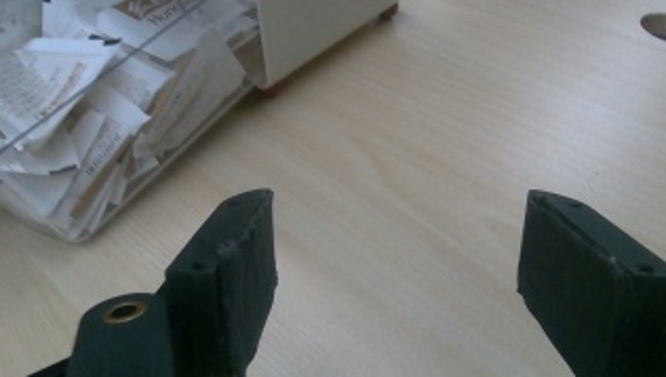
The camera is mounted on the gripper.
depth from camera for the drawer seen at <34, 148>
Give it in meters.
The range from the camera to the drawer seen at <34, 148> is 0.180 m.
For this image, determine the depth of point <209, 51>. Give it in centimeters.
The z-distance from the camera to point <209, 51> is 20.8 cm.
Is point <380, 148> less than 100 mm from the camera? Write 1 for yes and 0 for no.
0
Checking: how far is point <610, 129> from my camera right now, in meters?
The distance from the camera to point <610, 129> is 0.254 m.
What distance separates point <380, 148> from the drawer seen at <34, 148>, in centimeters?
The estimated distance from the drawer seen at <34, 148> to point <380, 148> is 15.4 cm.
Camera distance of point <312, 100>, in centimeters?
Point <312, 100> sits 27.2 cm from the camera.
